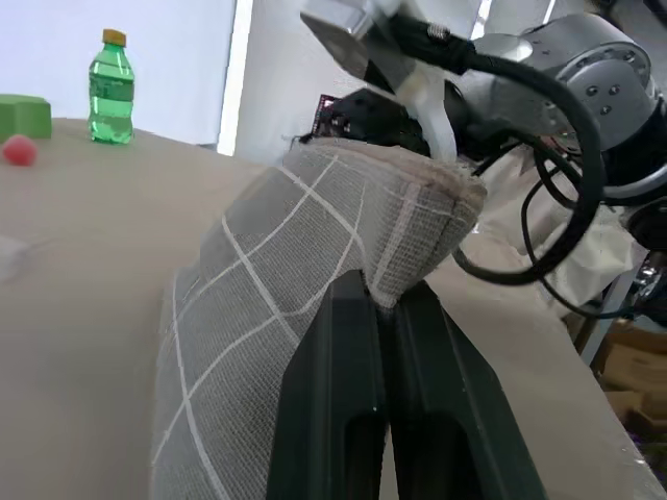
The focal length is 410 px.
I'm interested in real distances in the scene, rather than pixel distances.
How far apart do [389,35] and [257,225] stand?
88 mm

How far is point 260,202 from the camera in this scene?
17.4cm

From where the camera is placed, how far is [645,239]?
0.293m

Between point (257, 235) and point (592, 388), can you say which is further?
point (592, 388)

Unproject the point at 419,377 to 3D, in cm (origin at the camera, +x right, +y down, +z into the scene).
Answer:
(1.3, 1.9, 6.3)

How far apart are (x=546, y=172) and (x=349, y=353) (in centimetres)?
29.2

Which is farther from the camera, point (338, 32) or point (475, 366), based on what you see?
point (338, 32)

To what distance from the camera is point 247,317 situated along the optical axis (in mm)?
127

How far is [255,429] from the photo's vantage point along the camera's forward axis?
93 mm

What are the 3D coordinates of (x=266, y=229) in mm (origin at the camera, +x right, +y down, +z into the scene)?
(-26, -8, 155)

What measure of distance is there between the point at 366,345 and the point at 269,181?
12.6 centimetres

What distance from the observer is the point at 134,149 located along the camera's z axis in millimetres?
644

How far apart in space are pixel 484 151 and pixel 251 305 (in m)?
0.184

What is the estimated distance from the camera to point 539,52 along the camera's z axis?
227 mm

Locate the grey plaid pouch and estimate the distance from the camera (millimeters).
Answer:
(270, 281), 132 millimeters

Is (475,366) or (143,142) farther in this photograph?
(143,142)

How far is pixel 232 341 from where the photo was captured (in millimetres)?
123

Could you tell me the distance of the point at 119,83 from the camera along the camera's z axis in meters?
0.611
